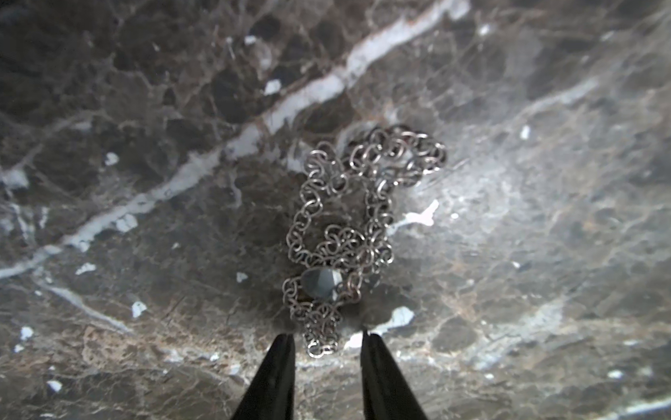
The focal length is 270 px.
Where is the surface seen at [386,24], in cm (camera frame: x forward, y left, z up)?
(6.4, -1.3, 4.3)

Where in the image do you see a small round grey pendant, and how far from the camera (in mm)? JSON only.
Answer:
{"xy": [321, 283], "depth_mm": 97}

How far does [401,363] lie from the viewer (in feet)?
0.370

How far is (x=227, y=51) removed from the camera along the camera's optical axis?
6.7 centimetres

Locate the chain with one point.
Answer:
(345,227)

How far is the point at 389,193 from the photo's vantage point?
0.269 ft

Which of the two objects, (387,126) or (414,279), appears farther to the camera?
(414,279)

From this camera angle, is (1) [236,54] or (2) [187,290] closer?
(1) [236,54]

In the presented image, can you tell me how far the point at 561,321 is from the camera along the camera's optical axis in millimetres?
102

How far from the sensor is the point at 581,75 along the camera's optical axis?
6.9 centimetres

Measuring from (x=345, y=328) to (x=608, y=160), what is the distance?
0.097 meters

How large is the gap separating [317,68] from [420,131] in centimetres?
3.3

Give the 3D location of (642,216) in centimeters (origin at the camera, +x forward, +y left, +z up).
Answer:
(8.4, -9.4, -0.2)

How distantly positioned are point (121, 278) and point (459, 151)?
123 mm

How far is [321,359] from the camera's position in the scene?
113mm

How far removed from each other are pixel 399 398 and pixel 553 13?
0.310 ft

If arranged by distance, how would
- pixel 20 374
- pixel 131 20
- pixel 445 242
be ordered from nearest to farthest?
pixel 131 20
pixel 445 242
pixel 20 374

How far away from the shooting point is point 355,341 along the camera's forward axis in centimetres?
10.8

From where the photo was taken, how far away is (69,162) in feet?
0.263
